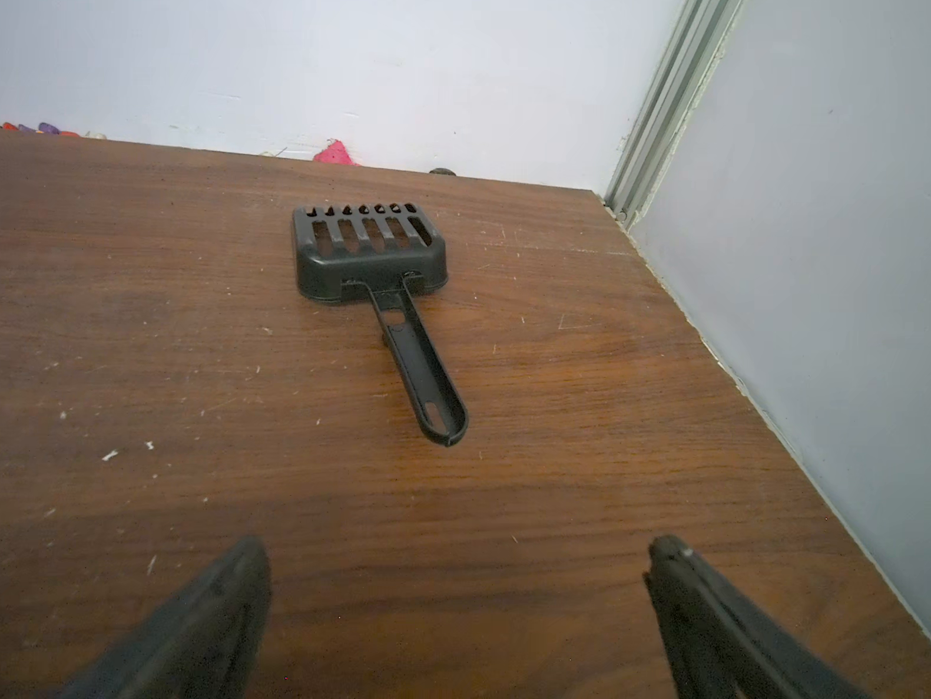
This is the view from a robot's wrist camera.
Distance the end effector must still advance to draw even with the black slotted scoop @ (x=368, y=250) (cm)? 18.1 centimetres
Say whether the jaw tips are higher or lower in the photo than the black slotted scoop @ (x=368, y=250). lower
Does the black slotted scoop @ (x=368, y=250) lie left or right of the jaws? left
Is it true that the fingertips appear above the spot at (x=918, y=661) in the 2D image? yes
